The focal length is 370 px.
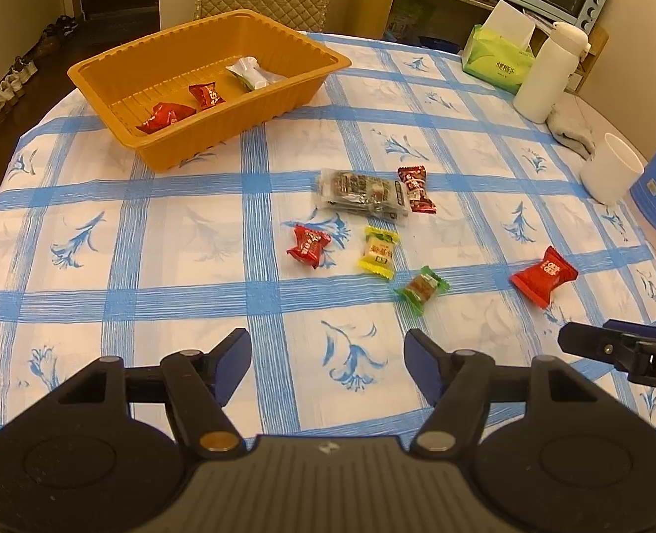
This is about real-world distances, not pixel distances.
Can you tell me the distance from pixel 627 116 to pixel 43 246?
158.2 centimetres

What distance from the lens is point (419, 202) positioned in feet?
1.153

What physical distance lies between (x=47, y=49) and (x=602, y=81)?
316.5 cm

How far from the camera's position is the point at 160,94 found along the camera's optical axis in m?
0.393

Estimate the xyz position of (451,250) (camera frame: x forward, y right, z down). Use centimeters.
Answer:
(33.7, 11.7, -1.4)

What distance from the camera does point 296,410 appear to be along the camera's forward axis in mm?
238

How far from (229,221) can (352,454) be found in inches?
10.88

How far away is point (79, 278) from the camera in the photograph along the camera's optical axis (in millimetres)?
254

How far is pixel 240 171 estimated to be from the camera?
0.344 metres

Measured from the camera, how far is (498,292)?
32.0 cm

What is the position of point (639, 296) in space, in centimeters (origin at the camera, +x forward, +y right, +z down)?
(35.6, 40.8, 4.7)

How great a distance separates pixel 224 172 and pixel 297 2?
3.191 ft

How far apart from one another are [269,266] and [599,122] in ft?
2.709

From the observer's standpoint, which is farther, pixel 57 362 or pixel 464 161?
pixel 464 161

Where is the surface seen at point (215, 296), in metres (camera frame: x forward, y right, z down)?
(0.272, -0.085, 0.023)

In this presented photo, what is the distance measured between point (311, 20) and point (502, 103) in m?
0.797

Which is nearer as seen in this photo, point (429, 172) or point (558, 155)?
point (429, 172)

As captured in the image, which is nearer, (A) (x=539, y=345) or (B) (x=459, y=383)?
(B) (x=459, y=383)

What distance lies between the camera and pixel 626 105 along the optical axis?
917 millimetres

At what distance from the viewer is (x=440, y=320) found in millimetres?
294

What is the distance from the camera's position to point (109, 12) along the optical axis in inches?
82.00

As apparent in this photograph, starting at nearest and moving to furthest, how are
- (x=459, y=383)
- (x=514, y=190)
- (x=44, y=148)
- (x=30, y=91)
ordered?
(x=459, y=383)
(x=44, y=148)
(x=514, y=190)
(x=30, y=91)

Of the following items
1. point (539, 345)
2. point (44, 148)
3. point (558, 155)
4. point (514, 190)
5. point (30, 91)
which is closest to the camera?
point (539, 345)
